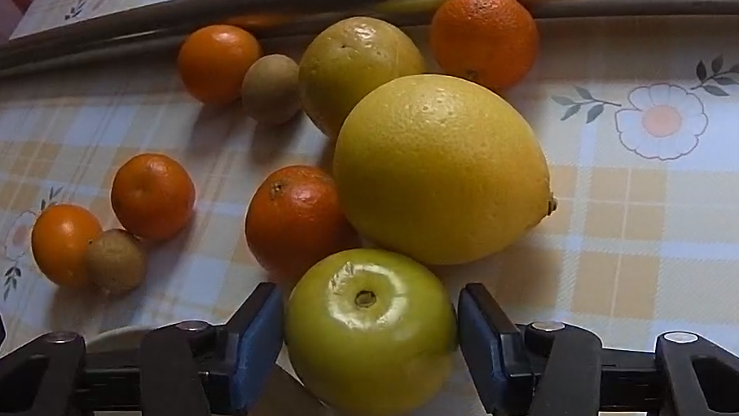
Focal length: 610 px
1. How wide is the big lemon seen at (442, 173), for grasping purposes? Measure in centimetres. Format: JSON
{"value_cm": 5.8}
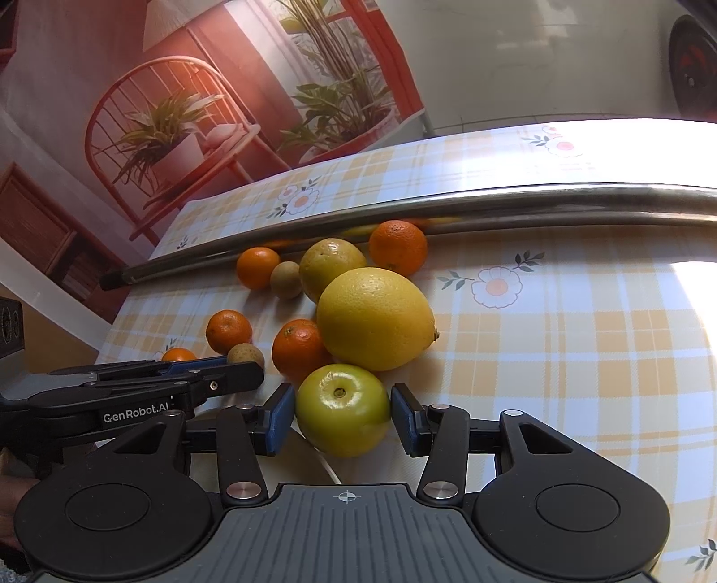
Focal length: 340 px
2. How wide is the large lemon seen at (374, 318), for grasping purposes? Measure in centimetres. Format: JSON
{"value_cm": 5.8}
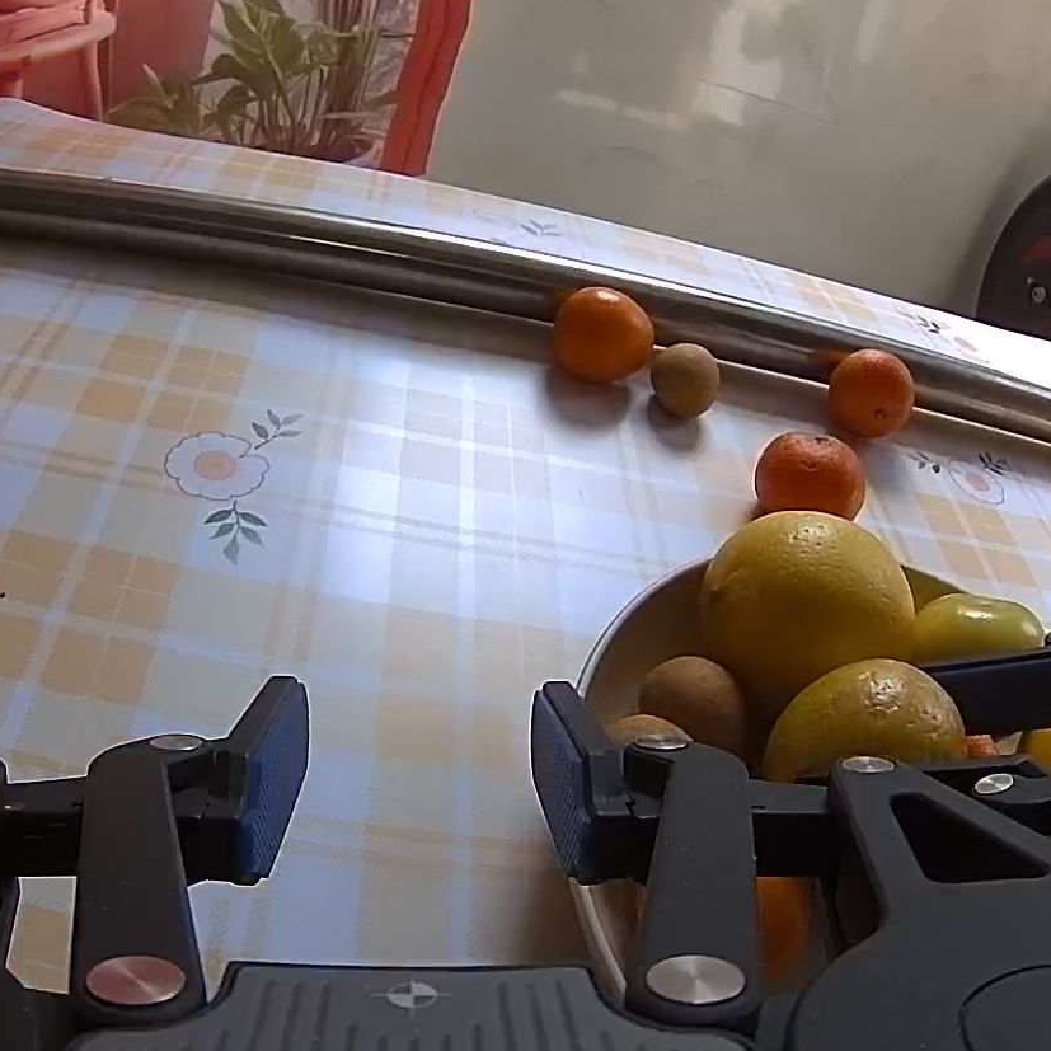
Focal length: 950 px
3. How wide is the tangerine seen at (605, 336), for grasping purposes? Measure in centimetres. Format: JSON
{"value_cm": 3.9}
